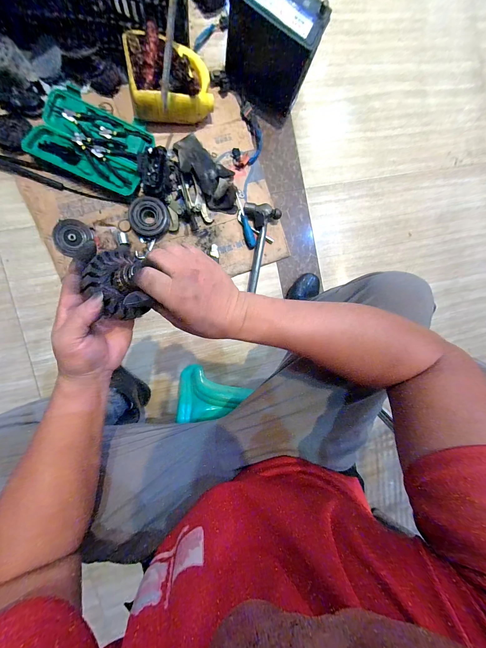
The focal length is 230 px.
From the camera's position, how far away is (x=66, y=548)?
254 millimetres

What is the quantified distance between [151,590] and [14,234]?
35.09 inches

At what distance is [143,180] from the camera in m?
0.65

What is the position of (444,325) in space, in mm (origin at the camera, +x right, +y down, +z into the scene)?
(837, 5, 963)

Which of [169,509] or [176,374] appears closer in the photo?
[169,509]

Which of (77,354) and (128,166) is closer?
(77,354)

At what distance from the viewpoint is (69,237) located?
67.2cm

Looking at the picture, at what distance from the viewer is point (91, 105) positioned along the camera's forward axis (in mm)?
672

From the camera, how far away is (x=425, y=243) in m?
0.88

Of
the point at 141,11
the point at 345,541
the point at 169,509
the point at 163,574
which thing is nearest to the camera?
the point at 163,574

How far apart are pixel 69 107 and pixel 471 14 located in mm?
1582

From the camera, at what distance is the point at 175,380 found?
0.74 m

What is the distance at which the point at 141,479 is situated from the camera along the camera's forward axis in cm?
36.0

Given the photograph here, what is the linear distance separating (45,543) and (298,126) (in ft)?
4.03

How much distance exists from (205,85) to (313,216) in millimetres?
503

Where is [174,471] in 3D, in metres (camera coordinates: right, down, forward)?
(-0.111, 0.240, 0.377)

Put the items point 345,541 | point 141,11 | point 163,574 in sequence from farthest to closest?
point 141,11, point 345,541, point 163,574

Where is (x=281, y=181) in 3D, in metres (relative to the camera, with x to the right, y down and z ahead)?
(0.130, -0.485, 0.791)

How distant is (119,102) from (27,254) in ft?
1.73

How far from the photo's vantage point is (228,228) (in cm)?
75.2

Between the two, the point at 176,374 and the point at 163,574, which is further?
the point at 176,374

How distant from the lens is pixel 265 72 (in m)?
0.67

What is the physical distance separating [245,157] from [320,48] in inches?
20.51
